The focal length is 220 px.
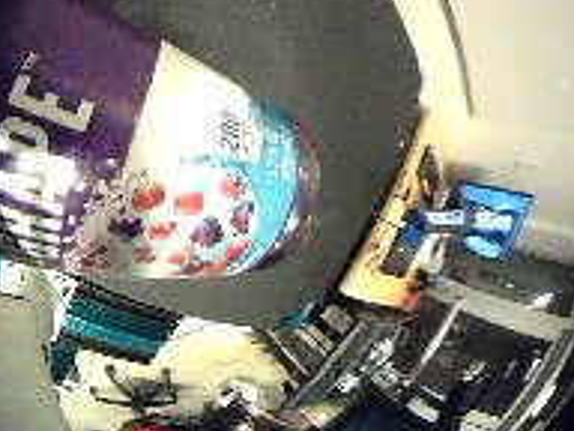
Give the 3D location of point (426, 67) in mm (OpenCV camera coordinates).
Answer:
(525, -482, 632)

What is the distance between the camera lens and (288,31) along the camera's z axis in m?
0.30

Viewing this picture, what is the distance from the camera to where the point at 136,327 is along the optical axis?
0.43 m

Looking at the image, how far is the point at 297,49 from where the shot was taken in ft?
1.05

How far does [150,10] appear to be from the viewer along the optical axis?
0.17 m

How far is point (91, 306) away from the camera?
1.168 feet

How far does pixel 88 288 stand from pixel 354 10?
2.667 ft

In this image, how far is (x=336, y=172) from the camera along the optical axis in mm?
465

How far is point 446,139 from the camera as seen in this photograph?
915mm

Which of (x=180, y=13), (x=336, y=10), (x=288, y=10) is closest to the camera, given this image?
(x=180, y=13)

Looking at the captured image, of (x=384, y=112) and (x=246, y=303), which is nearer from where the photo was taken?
(x=246, y=303)

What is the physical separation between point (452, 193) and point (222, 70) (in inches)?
58.31

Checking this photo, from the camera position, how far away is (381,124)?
0.52 metres

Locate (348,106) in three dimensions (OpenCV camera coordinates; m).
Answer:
(0.134, -0.219, 0.433)

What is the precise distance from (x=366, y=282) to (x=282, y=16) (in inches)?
31.09

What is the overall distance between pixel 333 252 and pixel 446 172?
3.243ft

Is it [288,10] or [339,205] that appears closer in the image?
[288,10]

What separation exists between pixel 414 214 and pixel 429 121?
349 millimetres

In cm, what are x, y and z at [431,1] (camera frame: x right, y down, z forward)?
(45.2, -55.5, 39.2)

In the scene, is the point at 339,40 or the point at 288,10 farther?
the point at 339,40

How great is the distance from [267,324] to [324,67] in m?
0.54

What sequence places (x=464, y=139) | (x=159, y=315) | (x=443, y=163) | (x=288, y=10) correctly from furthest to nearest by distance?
1. (x=443, y=163)
2. (x=464, y=139)
3. (x=159, y=315)
4. (x=288, y=10)

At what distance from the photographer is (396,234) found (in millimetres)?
781
